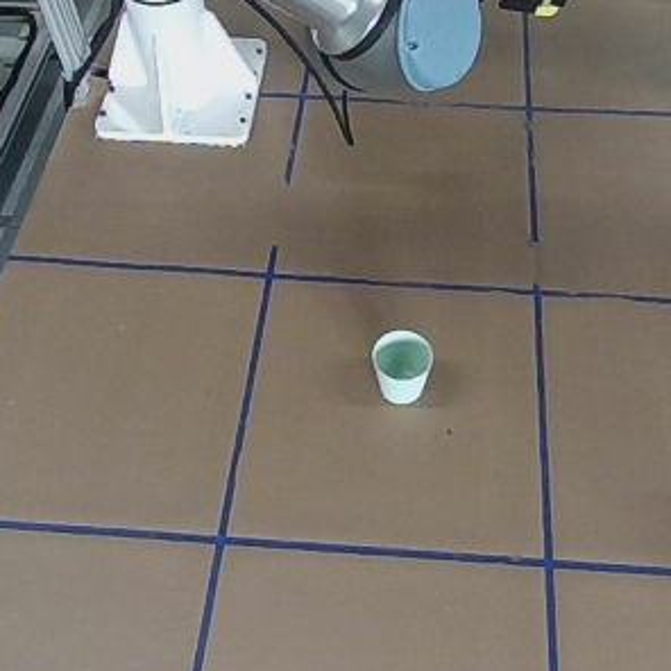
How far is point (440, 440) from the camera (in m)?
1.10
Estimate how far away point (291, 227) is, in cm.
131.2
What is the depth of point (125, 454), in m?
1.09
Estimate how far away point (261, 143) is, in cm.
141.0
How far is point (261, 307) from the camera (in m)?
1.22
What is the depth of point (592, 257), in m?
1.28
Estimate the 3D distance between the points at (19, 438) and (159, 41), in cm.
64.5
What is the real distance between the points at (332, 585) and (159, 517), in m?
0.23
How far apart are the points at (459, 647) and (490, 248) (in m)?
0.59
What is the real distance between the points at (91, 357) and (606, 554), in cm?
73.5
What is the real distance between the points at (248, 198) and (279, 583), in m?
0.62
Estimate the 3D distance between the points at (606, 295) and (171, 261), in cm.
65.3
